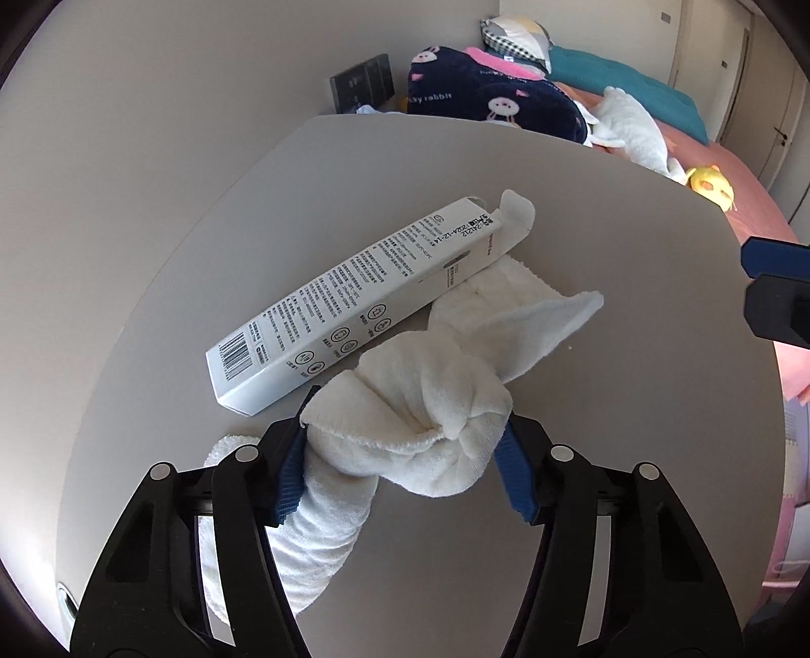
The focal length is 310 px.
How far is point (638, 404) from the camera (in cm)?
11.8
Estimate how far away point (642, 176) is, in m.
0.219
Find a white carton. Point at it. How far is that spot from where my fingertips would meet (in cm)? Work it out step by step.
Where the fingertips would meet: at (405, 403), depth ≈ 13.1 cm
White carton: at (386, 282), depth ≈ 12.5 cm
Forward = object depth − fingertip depth = 12.5 − 13.1 = -0.6 cm
Right of the fingertips ≈ -0.8 cm
Down from the fingertips ≈ -5.1 cm
Total distance = √(forward² + right² + down²) = √((-0.6)² + (-0.8)² + (-5.1)²) = 5.2 cm
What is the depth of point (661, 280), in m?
0.155
